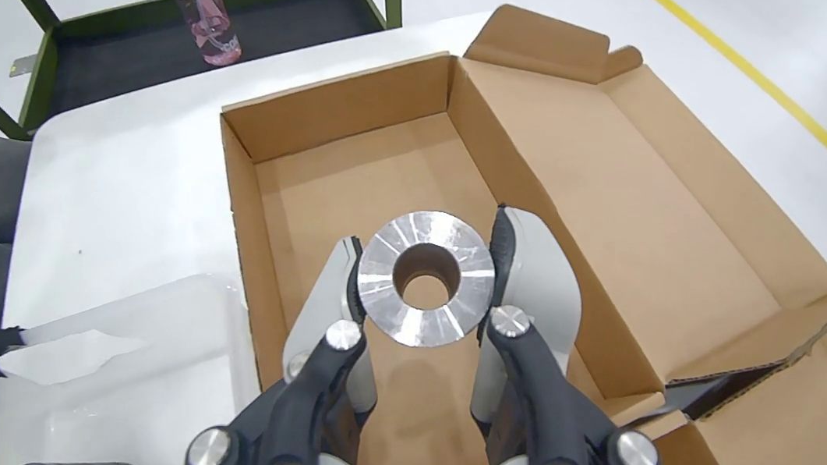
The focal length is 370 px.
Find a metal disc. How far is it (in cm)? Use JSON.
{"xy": [416, 244], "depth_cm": 11.6}
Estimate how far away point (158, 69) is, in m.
0.696
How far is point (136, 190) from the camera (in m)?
0.348
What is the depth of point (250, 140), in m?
0.333
